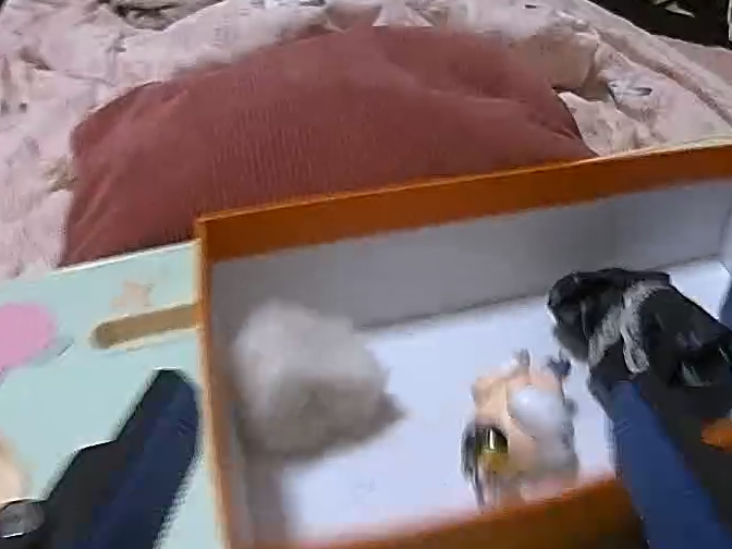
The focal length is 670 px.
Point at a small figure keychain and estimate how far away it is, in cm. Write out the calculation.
Location: (516, 442)
Opposite edges: (464, 430), (572, 423)
Size in pixels = √((572 − 464)² + (430 − 423)²) = 108 px
Physical size ≈ 3.5 cm
Distance = focal length × physical size ÷ size in pixels = 670 × 3.5 ÷ 108 = 21.7 cm
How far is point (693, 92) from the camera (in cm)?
74.4
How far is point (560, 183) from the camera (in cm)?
24.7
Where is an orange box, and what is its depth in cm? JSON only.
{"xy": [444, 270], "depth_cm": 25.3}
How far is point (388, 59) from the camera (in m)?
0.428
